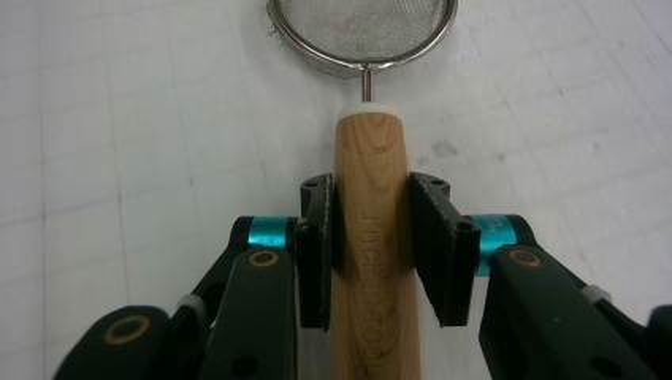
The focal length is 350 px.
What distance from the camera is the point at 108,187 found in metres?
0.115

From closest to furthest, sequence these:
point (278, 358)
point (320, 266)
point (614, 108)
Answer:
point (278, 358)
point (320, 266)
point (614, 108)

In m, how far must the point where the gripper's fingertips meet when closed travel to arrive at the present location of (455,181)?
0.036

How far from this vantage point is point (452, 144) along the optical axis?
0.126 metres

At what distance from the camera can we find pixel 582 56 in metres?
0.142

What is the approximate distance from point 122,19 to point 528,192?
0.556ft

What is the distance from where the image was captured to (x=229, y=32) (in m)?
0.138

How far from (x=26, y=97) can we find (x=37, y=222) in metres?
0.049

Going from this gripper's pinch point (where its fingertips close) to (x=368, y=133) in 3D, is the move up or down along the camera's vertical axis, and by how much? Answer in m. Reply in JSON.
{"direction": "up", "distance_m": 0.021}

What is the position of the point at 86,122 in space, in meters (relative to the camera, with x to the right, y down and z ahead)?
(-0.089, -0.024, 0.122)

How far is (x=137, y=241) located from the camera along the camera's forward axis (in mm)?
110

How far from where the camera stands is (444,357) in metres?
0.103

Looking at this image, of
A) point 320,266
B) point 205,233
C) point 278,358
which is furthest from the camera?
point 205,233

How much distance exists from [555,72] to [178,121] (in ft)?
0.486

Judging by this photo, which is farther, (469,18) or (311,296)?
(469,18)

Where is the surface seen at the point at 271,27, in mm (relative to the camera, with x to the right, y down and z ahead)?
(-26, -66, 139)

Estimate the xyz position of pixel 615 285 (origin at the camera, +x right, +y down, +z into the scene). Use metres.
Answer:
(0.091, 0.031, 0.112)

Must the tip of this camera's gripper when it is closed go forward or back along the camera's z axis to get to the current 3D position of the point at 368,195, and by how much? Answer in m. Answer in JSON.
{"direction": "back", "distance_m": 0.025}

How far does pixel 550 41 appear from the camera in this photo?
5.64 inches

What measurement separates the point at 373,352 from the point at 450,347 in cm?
4.0

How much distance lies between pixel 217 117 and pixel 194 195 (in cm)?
3.0

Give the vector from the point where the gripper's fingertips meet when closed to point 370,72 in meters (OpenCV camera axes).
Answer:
(0.003, -0.046, 0.003)

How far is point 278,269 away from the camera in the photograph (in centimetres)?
6.2

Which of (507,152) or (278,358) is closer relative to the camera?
(278,358)

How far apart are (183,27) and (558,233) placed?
0.526 ft

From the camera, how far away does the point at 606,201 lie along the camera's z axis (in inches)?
4.76

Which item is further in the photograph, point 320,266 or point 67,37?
point 67,37
